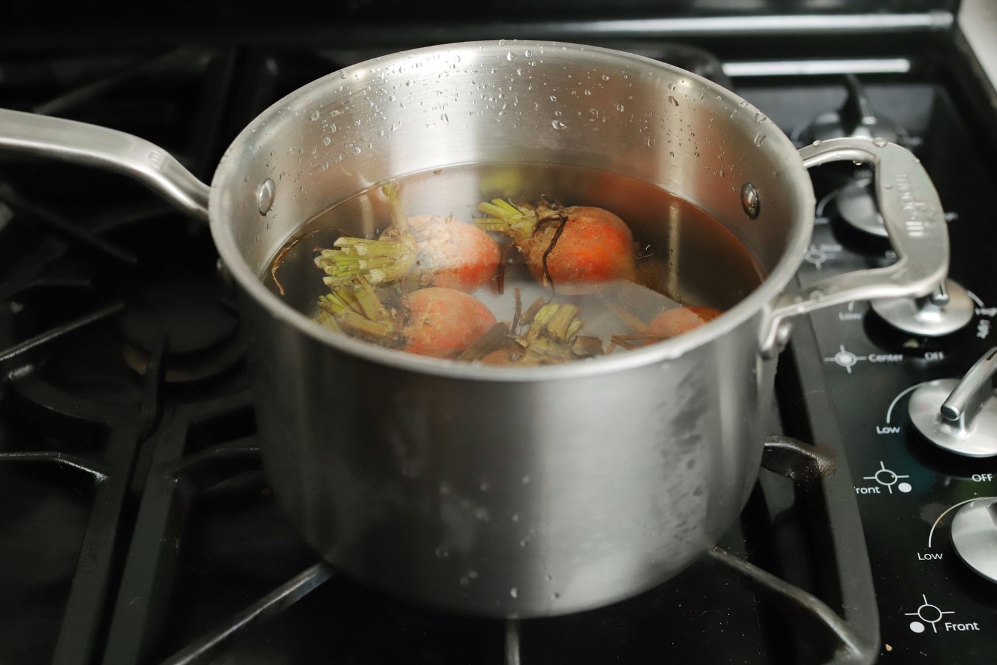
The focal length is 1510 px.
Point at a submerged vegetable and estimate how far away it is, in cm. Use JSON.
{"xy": [415, 253], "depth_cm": 62.8}
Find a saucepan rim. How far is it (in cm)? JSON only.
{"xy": [478, 369], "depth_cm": 46.1}
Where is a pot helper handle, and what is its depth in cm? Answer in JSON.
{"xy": [901, 229], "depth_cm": 51.3}
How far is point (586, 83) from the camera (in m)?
0.62
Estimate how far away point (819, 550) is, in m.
0.57
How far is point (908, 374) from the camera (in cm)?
64.0
